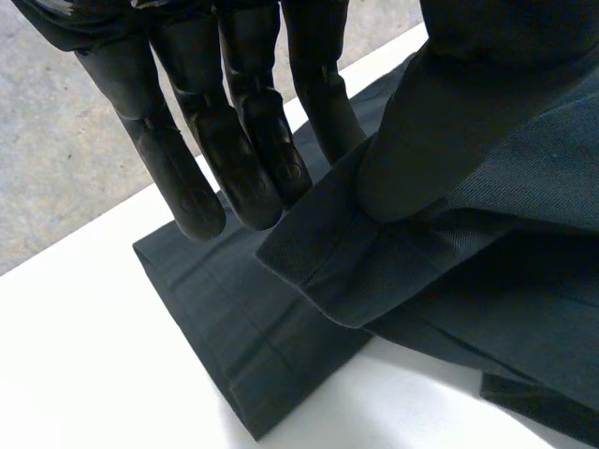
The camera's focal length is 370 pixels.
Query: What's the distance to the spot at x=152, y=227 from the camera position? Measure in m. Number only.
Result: 0.45
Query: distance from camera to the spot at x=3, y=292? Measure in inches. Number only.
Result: 19
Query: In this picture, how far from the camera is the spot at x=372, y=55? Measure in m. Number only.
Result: 0.76
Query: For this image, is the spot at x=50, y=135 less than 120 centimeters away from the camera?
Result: Yep
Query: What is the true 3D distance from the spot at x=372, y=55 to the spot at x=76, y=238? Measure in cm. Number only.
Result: 65
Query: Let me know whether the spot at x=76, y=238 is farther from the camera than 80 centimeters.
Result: Nope
